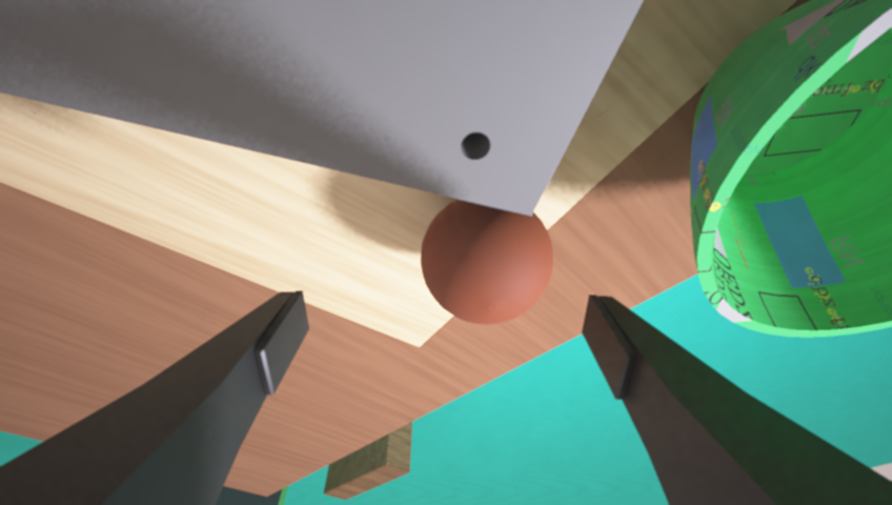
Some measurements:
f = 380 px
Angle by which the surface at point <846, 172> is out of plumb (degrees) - 26 deg
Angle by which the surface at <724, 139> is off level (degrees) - 68 deg
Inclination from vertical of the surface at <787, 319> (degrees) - 18 deg
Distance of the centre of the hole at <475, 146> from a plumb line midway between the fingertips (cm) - 3 centimetres
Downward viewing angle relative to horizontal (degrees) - 49 deg
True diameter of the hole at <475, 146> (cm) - 1 centimetre
